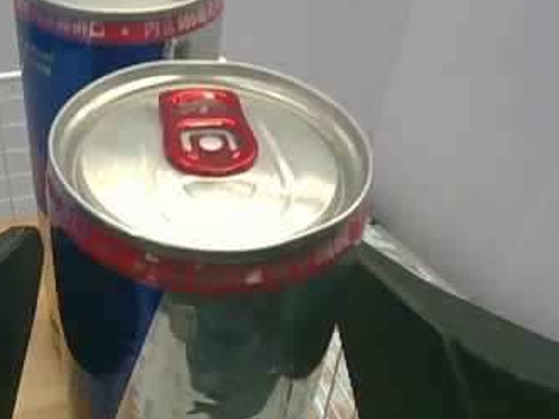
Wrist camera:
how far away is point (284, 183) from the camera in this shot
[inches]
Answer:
about 4.1 inches
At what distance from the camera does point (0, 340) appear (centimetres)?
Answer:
about 12.0 centimetres
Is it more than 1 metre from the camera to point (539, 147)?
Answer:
no
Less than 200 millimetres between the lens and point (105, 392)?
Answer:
yes
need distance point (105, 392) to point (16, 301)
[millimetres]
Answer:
about 31 millimetres
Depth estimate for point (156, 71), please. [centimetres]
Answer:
about 12.2 centimetres
